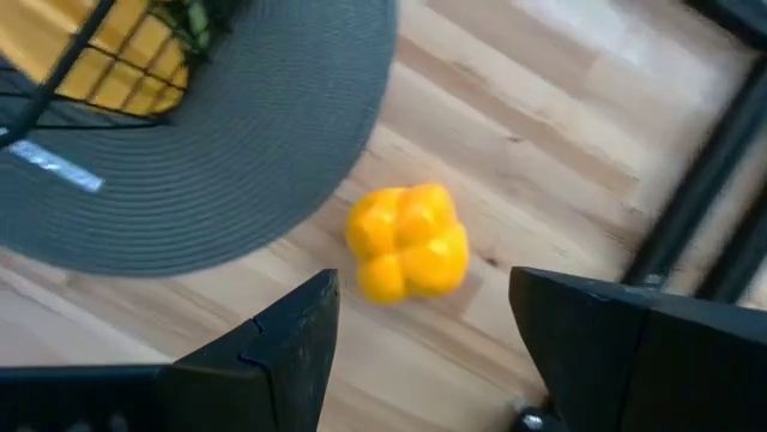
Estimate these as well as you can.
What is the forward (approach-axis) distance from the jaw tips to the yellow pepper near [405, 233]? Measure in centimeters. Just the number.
9.8

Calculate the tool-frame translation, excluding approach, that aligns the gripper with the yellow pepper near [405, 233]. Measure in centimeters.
left by 0.3, down by 2.7

